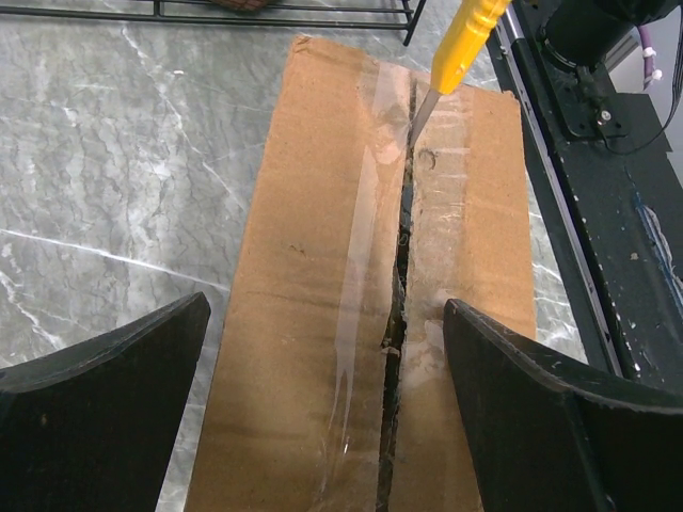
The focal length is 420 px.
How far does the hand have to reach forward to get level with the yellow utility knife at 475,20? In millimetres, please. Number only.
49

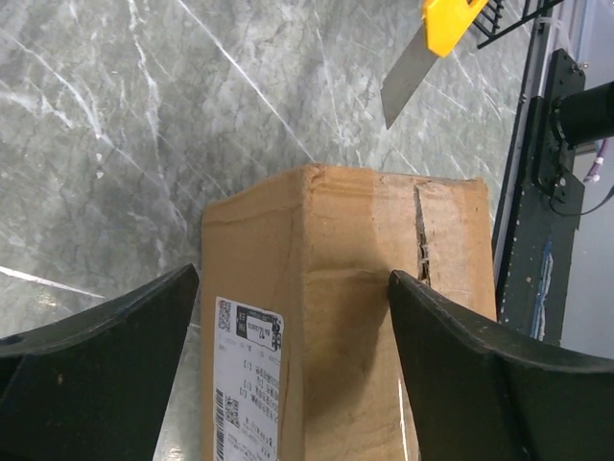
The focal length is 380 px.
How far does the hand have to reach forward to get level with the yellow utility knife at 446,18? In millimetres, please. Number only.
55

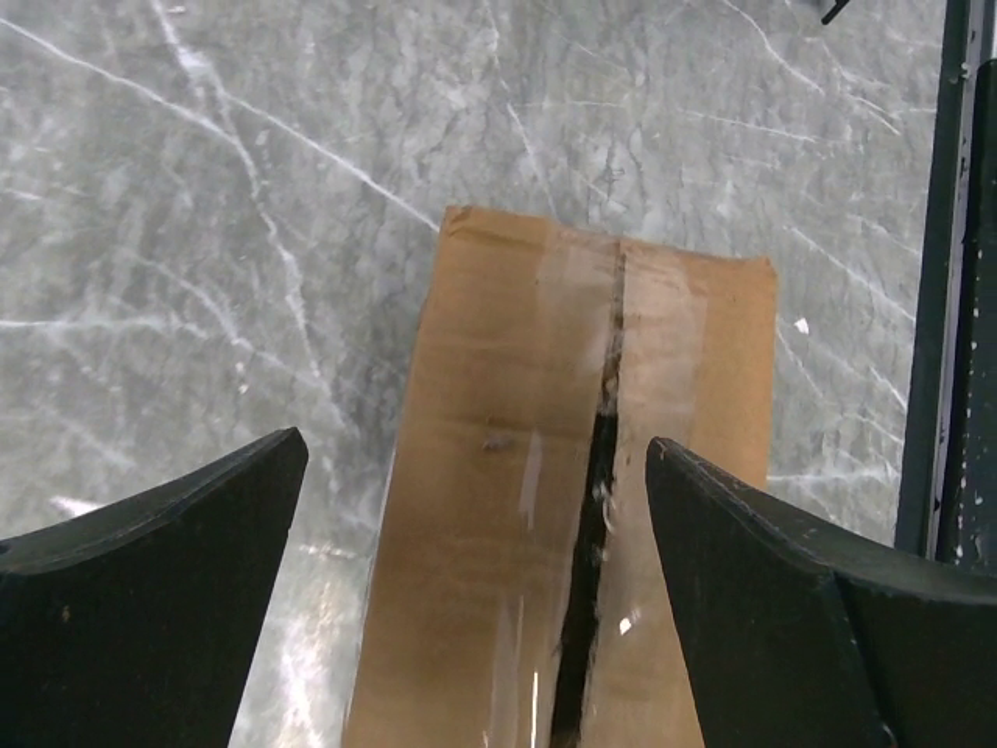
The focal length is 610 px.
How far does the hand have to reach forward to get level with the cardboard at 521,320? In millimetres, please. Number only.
46

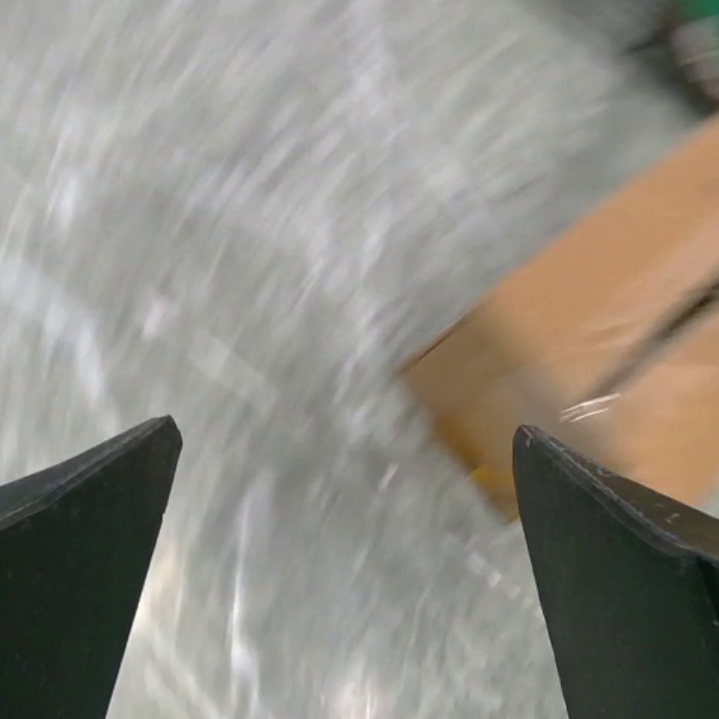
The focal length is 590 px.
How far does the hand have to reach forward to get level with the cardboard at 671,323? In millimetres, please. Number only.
83

